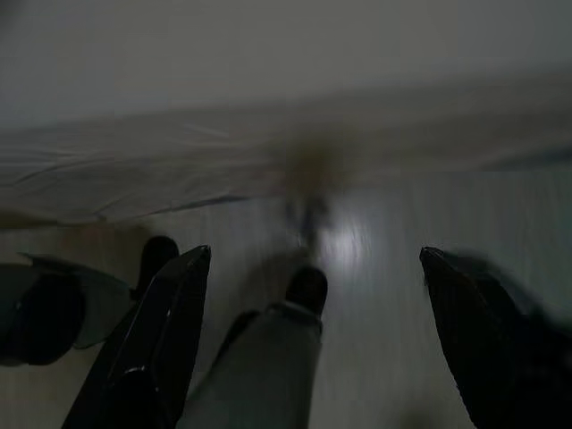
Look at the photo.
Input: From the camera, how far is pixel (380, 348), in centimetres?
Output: That's 63.2 cm.
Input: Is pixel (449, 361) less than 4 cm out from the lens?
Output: no
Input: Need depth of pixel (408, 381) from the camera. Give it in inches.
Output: 24.7 in from the camera.
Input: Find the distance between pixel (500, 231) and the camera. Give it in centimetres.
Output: Around 59.8 cm.
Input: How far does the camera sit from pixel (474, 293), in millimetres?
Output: 81 mm from the camera.
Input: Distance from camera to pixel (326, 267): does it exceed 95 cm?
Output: no
